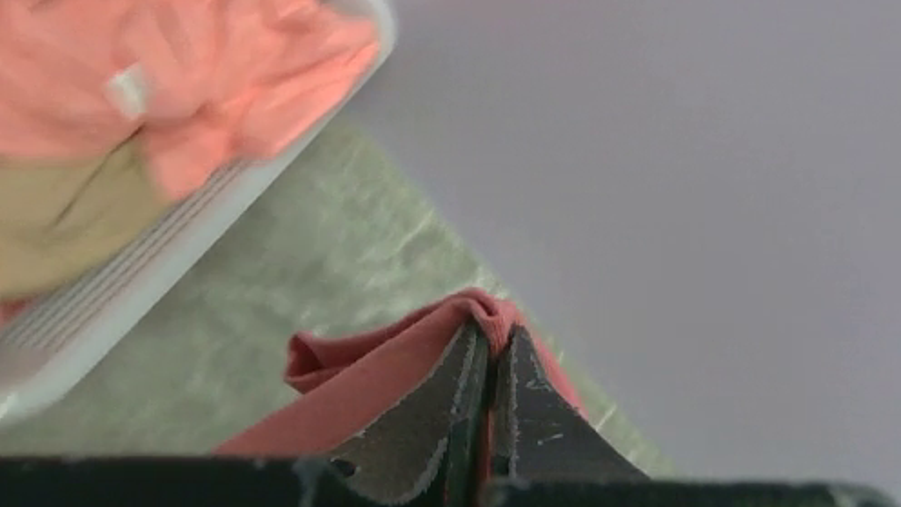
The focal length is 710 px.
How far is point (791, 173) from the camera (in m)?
0.452
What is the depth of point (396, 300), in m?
0.572
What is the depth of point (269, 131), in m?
0.407
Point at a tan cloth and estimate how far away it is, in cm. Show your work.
Location: (48, 222)
Edge pixels: (59, 161), (79, 274)
Size in pixels = sqrt((79 - 59)**2 + (274 - 161)**2) = 115 px
Real size ~ 5.9 cm
Depth = focal length * real size / size in pixels = 710 * 5.9 / 115 = 36.4 cm
